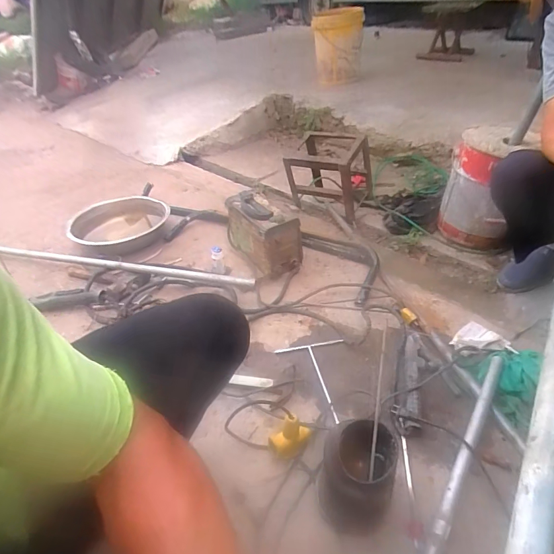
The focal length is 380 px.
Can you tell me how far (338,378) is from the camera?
36.85 inches

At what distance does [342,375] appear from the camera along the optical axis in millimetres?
941

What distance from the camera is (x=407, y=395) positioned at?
853mm

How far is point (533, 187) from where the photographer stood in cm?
106.7

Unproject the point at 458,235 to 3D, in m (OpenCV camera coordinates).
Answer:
(0.666, -0.154, 1.382)

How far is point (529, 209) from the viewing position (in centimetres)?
114.4

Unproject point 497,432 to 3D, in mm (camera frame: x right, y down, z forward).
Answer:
(461, 326, 788)

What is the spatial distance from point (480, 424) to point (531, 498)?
47.8 cm

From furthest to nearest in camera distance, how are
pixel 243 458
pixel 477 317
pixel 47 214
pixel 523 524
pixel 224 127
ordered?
pixel 224 127 → pixel 47 214 → pixel 477 317 → pixel 243 458 → pixel 523 524

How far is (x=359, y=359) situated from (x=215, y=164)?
1.636 metres

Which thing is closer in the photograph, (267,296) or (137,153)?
(267,296)

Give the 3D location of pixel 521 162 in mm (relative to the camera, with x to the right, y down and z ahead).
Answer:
(646, -303, 996)

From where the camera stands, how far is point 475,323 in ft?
3.495

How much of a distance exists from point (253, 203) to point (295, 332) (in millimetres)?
487

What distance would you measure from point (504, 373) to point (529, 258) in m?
0.426

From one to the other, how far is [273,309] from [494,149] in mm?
860

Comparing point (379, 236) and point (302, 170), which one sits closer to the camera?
point (379, 236)

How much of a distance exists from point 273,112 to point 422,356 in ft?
7.032

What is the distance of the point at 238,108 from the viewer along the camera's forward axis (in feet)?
7.757

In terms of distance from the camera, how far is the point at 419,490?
72.6 cm

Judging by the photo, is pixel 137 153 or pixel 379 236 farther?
pixel 137 153

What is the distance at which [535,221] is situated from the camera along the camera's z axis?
1174 mm

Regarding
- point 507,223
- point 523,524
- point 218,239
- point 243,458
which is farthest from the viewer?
point 218,239
